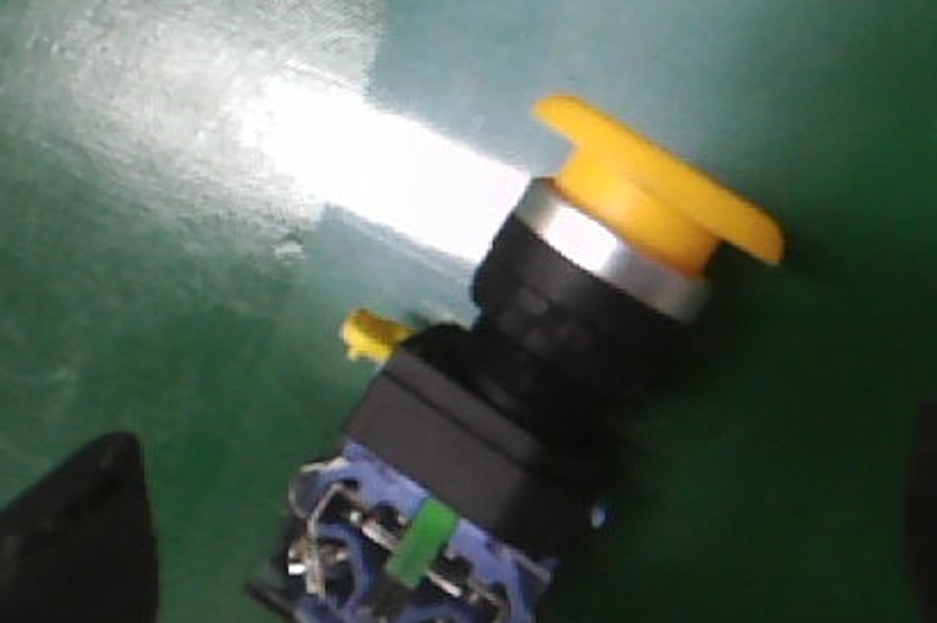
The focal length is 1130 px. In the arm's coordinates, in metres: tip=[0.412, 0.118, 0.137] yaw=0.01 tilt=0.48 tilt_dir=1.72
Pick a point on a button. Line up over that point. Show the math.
Button: at (525, 395)
Where the gripper would land: (559, 476)
Offset right in the picture ≈ -0.005 m
Offset up in the picture ≈ 0.010 m
Picture right, in the arm's axes = (cos(yaw), sin(yaw)) = (cos(0.01), sin(0.01)) = (1.000, 0.010)
Picture up, in the arm's axes = (-sin(yaw), cos(yaw)) = (-0.010, 1.000)
Move = offset right × picture right + offset up × picture up = -0.005 × (1.000, 0.010) + 0.010 × (-0.010, 1.000) = (-0.005, 0.010) m
Target = tip + move = (0.412, 0.118) + (-0.005, 0.010) = (0.407, 0.128) m
Distance to move = √((-0.005)² + 0.010²) = 0.011 m
Lined up to begin with (within 0.02 m)? 0.011 < 0.02, so yes
